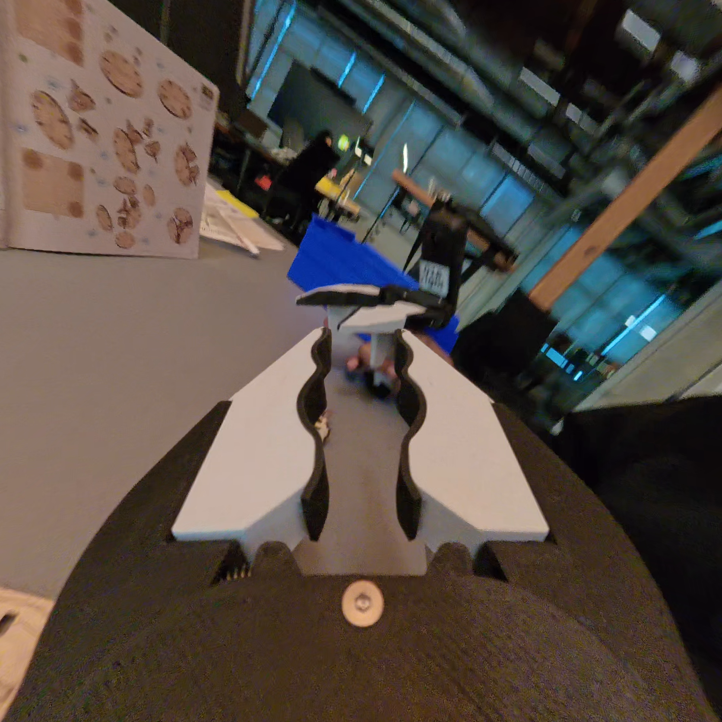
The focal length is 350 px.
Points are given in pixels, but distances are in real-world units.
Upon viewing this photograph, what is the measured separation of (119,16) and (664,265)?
597.9 centimetres

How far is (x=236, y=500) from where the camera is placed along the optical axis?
0.07m

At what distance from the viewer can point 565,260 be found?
261.8cm

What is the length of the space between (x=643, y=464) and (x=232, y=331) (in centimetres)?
41.6

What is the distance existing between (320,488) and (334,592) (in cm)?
2.6

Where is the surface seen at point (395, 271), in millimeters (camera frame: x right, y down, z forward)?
(70, -175, 698)

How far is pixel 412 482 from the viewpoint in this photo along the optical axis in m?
0.07

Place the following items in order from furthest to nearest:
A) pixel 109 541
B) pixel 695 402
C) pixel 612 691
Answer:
pixel 695 402 → pixel 109 541 → pixel 612 691

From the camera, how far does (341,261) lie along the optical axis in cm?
52.2

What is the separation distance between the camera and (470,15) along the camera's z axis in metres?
3.87

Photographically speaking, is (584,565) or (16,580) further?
(16,580)

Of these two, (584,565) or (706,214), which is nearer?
(584,565)

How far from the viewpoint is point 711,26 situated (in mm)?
1840

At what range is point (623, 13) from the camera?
283.8 centimetres

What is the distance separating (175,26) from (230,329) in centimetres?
26.7

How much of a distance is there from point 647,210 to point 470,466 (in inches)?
185.82

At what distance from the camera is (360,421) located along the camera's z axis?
1.138 feet

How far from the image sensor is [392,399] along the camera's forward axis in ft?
1.44

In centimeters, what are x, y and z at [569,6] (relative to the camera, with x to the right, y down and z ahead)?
(184.2, -310.8, 309.0)

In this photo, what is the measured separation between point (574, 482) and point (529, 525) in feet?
0.05

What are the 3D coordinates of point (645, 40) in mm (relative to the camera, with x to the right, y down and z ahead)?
(1752, -1961, 2140)

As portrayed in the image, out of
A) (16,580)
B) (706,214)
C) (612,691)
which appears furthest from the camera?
(706,214)

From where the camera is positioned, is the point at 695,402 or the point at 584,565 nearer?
the point at 584,565
